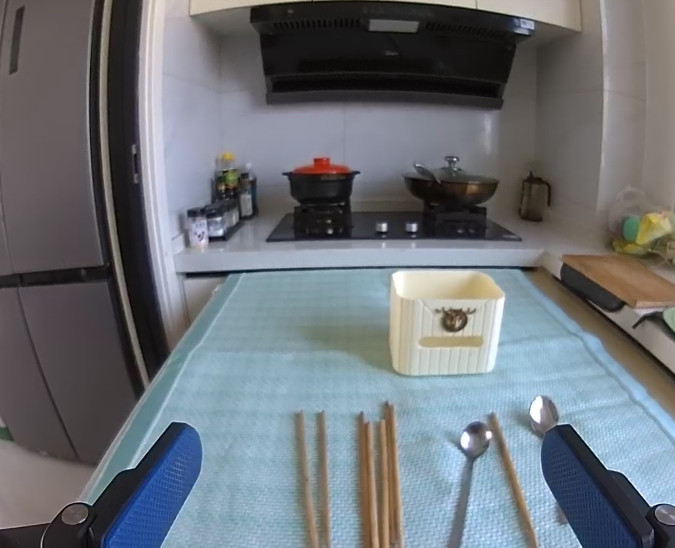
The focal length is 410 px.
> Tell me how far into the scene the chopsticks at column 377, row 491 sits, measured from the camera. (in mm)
377 mm.
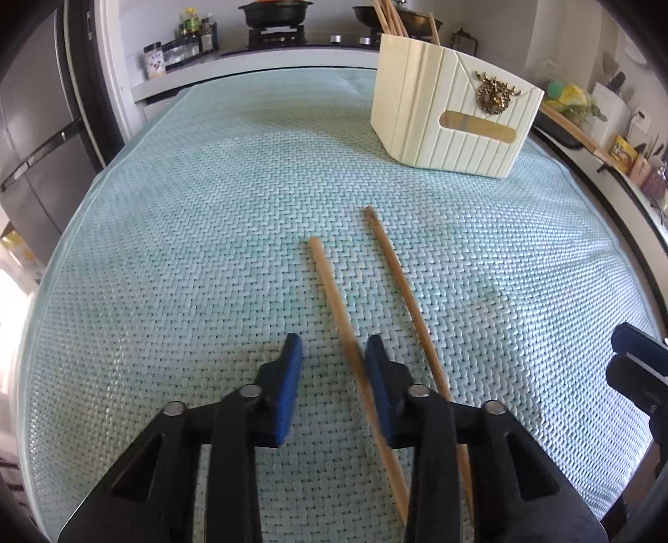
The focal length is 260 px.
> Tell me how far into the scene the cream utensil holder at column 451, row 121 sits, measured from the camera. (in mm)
183 mm.
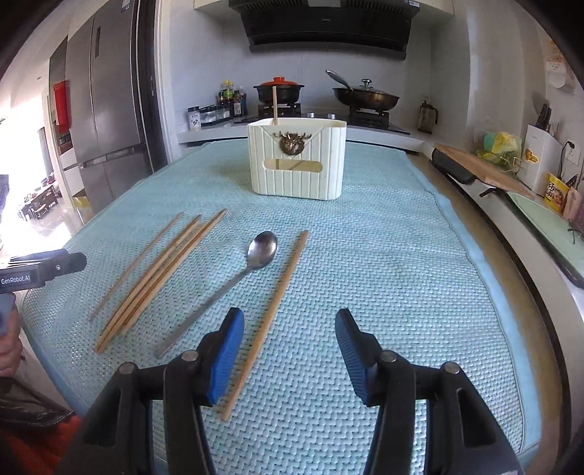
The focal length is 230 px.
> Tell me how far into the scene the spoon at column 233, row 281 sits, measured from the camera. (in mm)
227 mm.
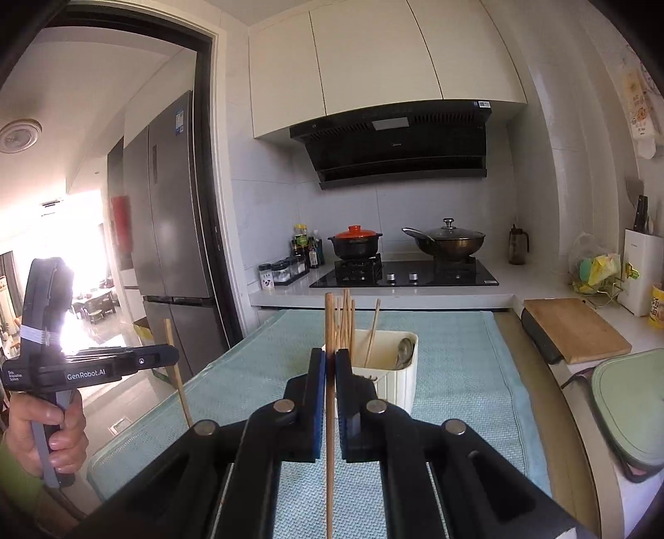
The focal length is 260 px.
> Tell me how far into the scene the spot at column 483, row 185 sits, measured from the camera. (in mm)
1122 mm.
